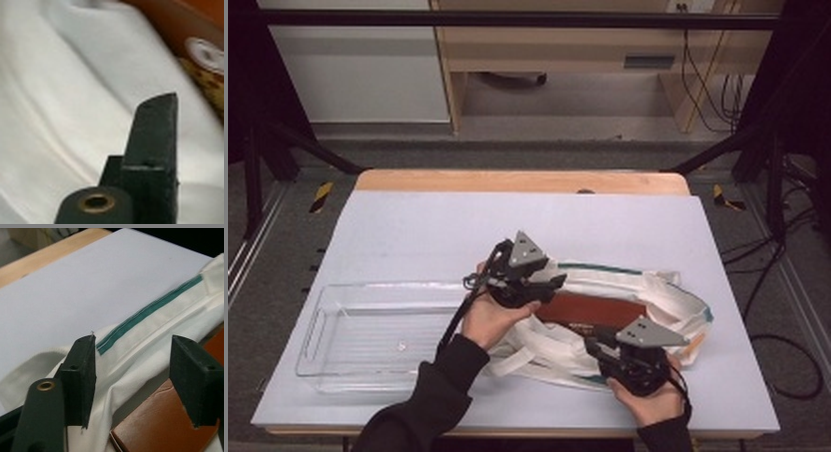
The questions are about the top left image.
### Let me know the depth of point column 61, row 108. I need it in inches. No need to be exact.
Around 7 in.

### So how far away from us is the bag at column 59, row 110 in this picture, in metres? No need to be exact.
Estimated at 0.17 m.

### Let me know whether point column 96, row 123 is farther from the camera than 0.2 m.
No

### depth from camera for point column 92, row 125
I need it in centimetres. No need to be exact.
It's 17 cm away.

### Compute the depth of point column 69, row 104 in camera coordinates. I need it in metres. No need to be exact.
It's 0.17 m away.

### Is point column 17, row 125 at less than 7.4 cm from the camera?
No

